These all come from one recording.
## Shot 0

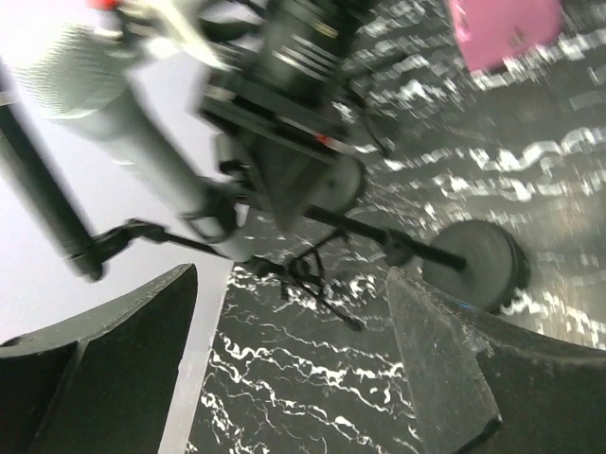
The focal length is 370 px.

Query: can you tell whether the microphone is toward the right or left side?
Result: Left
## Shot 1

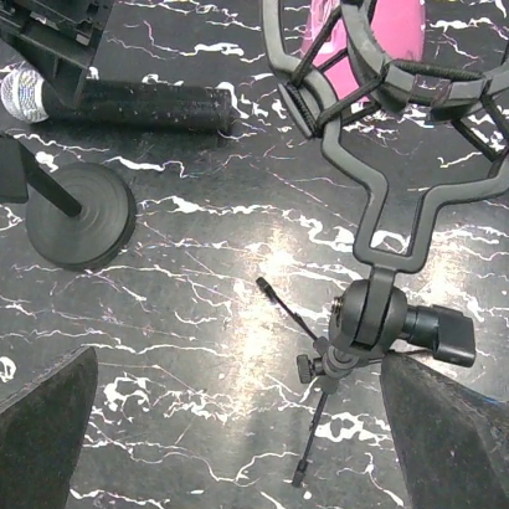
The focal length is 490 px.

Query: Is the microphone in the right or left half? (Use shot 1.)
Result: Left
